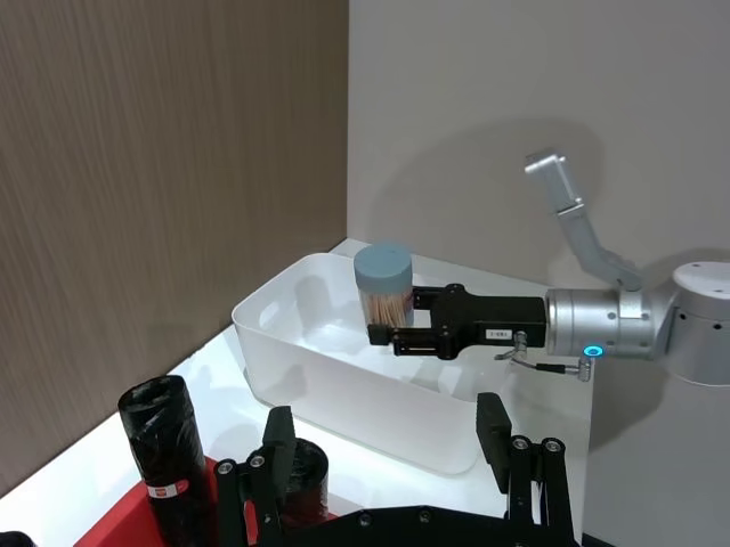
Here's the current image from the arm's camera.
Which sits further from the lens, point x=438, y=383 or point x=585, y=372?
point x=438, y=383
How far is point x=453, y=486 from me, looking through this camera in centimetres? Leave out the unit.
44.4
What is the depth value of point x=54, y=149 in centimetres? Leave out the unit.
39.3
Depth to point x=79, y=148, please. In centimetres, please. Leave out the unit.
41.3
